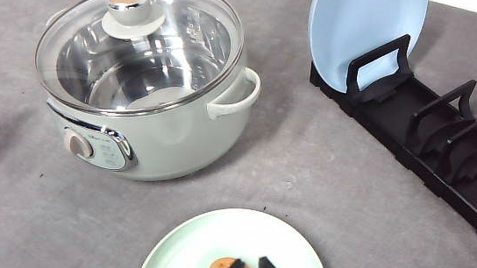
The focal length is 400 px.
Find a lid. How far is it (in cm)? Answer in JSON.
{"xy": [138, 48], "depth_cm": 54.9}
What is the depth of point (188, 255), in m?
0.446
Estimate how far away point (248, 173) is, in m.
0.518
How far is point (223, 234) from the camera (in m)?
0.460
